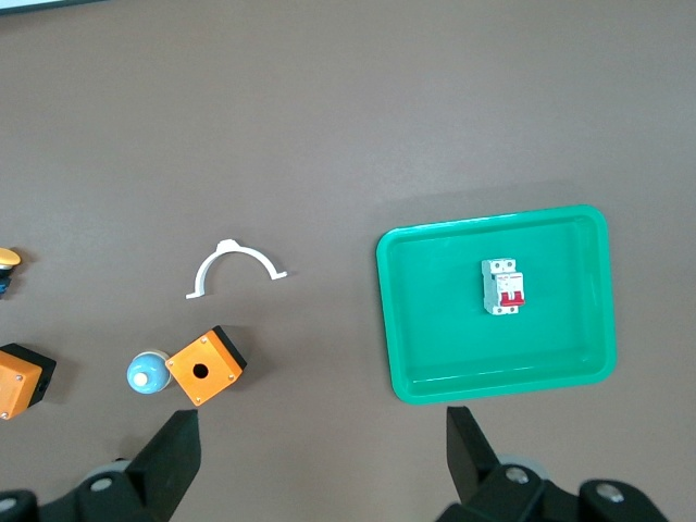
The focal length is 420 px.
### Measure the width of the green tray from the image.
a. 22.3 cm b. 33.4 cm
b.

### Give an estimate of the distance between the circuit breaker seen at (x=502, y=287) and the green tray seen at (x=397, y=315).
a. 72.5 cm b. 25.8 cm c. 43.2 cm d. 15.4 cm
d.

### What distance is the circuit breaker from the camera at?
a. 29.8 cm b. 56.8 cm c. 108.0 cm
b.

